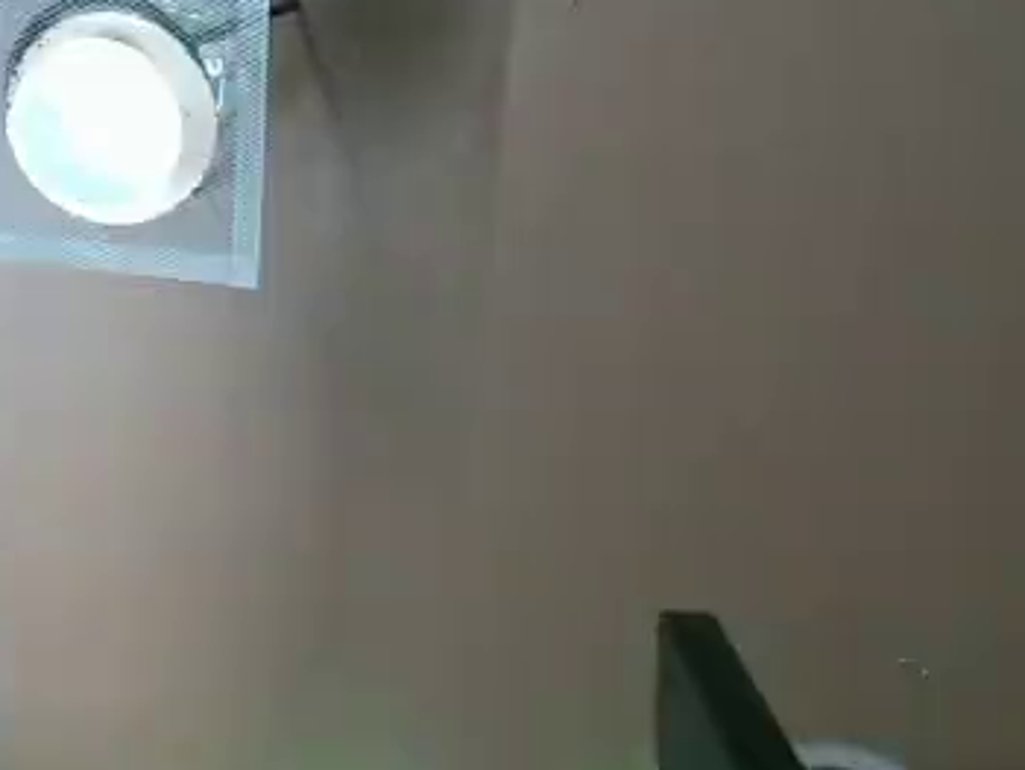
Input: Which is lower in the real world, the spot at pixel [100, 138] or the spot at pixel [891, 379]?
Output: It's the spot at pixel [891, 379].
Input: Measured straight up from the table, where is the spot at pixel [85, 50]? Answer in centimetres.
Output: Its height is 15.2 centimetres.
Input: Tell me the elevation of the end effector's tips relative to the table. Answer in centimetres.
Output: The tips are 42.8 centimetres up.
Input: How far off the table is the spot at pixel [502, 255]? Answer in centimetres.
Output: Its height is 0.0 centimetres.
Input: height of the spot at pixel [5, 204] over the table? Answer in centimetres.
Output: It's 13.3 centimetres up.
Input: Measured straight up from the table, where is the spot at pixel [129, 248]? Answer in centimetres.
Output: It's 13.2 centimetres up.
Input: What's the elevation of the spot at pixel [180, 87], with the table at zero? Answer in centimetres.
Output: It's 13.7 centimetres up.
